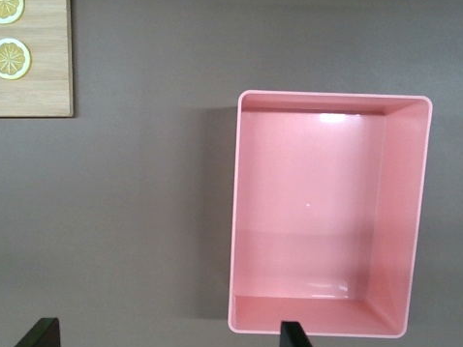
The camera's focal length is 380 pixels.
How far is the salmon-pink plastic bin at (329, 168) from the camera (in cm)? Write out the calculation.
Real span ≈ 25.4 cm
Edge pixels: (233, 210), (419, 218)
Apparent span = √((419 - 233)² + (218 - 210)²) = 186 px
Depth = focal length · real span / apparent span = 380 · 25.4 / 186 = 51.9 cm
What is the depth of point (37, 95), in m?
0.558
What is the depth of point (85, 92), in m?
0.565
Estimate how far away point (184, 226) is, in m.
0.591
